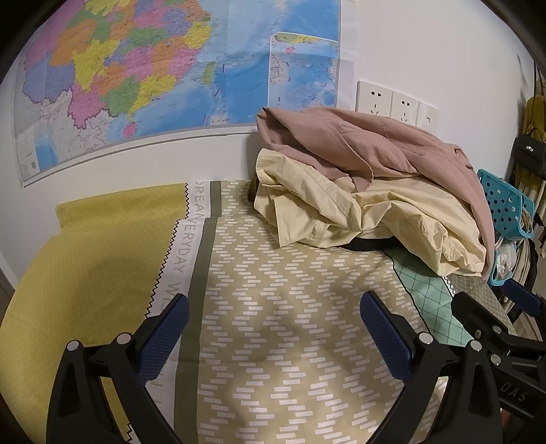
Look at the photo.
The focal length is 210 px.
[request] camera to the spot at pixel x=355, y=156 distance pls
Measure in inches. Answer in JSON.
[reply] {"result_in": 9.2}
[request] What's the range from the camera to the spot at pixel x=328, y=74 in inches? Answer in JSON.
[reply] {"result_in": 10.9}
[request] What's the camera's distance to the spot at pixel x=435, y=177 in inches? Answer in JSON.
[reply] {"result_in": 8.5}
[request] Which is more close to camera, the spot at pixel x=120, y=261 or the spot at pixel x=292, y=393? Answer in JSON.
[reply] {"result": "spot at pixel x=292, y=393"}
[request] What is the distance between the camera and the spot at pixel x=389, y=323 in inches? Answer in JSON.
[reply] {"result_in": 2.8}
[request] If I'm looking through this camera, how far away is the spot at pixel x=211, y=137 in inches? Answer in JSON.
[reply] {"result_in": 13.2}
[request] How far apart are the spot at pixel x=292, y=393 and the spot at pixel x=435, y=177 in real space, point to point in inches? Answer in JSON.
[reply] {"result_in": 11.9}
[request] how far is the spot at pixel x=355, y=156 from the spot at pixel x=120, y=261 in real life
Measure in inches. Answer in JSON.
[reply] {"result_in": 13.6}
